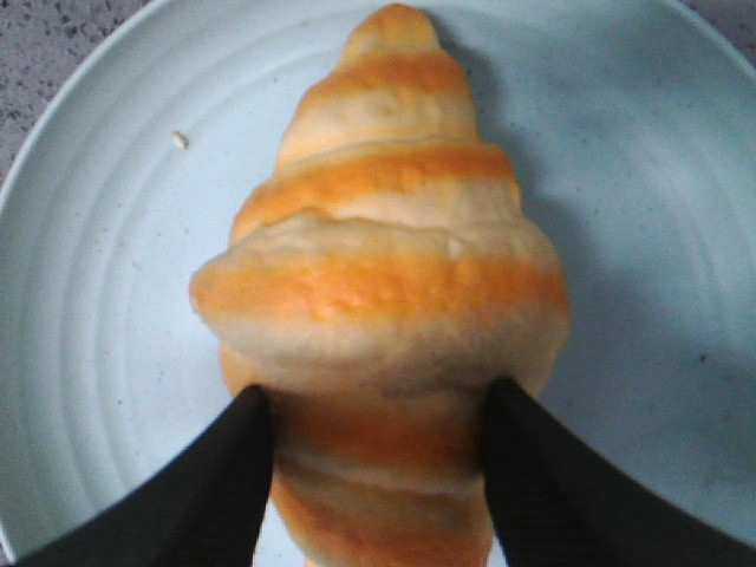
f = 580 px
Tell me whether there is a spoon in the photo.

No, there is no spoon in the photo.

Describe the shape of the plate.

The plate is round.

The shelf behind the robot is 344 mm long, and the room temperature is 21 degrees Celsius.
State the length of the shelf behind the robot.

The shelf behind the robot is 344 mm long.

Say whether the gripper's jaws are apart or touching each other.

The gripper's jaws are apart.

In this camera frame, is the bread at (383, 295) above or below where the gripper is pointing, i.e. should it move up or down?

Up

